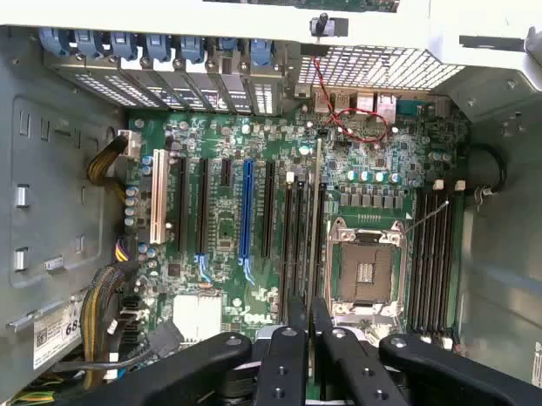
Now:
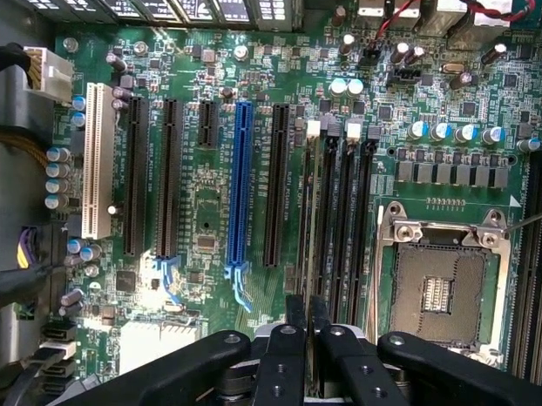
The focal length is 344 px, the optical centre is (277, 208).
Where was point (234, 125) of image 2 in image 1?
[243, 173]
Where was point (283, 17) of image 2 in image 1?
[271, 108]
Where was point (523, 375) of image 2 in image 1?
[416, 319]
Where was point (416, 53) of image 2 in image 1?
[349, 132]
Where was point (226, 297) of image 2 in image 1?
[238, 278]
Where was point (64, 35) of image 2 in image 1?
[134, 117]
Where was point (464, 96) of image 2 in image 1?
[377, 154]
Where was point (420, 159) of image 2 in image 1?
[353, 191]
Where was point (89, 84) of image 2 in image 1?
[155, 150]
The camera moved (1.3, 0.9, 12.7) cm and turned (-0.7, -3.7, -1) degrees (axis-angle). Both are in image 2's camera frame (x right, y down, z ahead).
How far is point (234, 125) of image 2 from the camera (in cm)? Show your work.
In image 1: (243, 173)
Lens distortion: small
Without the rotation = (243, 173) rotated by (0.7, 3.7, 1) degrees = (266, 169)
Shift in y = 169 - 125 = 44 px
Pixels from centre = 169 - 208 = -39 px
Depth = (focal length * move down - pixels from centre * move ahead) / shift = (344 * 0.9 - (-39) * 12.7) / 44 = (309.6 - (-495.3)) / 44 = 804.9 / 44 = 18.3 cm
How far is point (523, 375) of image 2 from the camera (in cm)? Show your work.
In image 1: (416, 319)
Lens distortion: small
Without the rotation = (416, 319) rotated by (0.7, 3.7, 1) degrees = (440, 320)
Shift in x = 440 - 523 = -83 px
Pixels from centre = 440 - 277 = 163 px
Depth = (focal length * move right - pixels from centre * move ahead) / shift = (344 * 1.3 - 163 * 12.7) / (-83) = (447.2 - 2070.1) / (-83) = -1622.9 / (-83) = 19.6 cm
